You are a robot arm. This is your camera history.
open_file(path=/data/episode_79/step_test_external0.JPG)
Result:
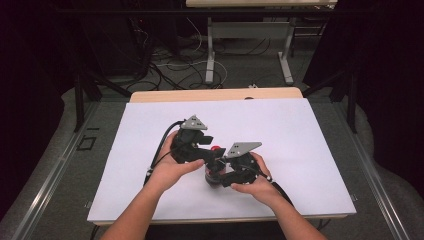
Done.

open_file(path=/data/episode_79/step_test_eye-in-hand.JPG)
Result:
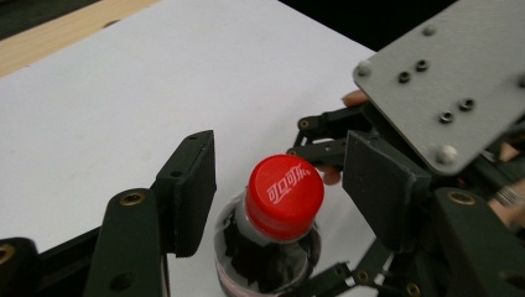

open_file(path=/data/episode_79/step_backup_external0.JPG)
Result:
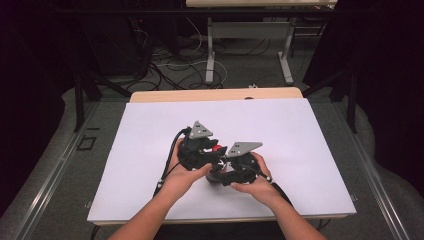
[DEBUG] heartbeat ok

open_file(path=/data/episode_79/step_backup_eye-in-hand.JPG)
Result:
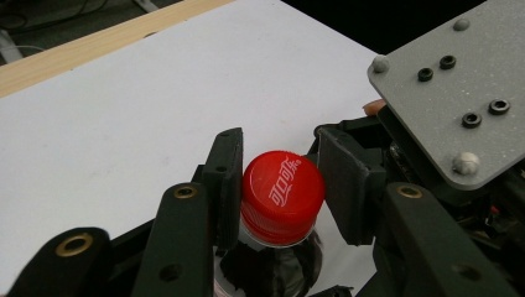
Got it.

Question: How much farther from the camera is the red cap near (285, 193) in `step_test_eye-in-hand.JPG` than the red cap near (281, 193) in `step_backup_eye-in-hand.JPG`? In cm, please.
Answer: 2.1

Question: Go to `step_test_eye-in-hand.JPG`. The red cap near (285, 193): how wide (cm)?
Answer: 3.0

